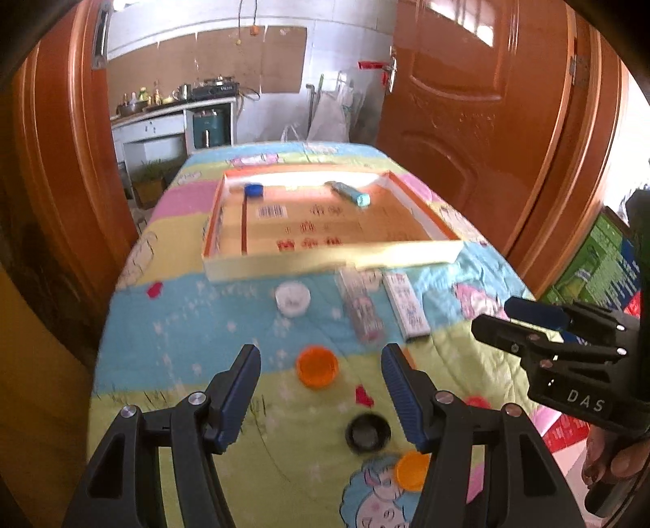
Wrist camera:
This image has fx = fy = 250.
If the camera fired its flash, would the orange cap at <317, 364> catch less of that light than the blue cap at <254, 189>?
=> no
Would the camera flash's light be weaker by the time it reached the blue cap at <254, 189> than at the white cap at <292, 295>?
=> yes
